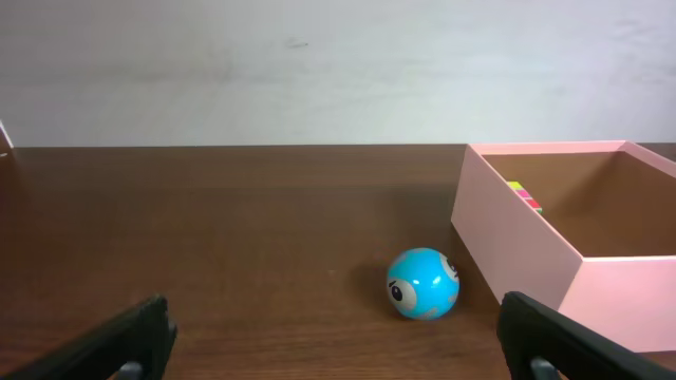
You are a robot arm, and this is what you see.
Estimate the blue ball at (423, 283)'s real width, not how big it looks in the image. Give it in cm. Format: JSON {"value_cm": 5.6}
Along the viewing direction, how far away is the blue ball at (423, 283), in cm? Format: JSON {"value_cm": 26.4}
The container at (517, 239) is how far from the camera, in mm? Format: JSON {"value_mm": 286}
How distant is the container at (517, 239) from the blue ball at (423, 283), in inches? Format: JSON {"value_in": 3.7}
